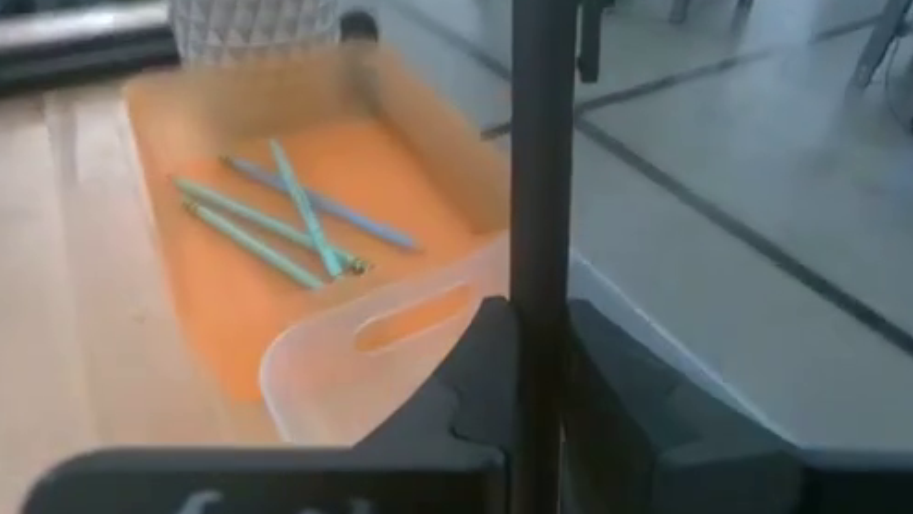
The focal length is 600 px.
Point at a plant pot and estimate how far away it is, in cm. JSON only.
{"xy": [252, 10], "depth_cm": 44.6}
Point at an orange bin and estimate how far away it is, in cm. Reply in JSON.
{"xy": [383, 146], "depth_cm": 49.3}
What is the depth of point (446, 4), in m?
2.986
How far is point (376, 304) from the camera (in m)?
0.252
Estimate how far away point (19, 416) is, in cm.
28.4
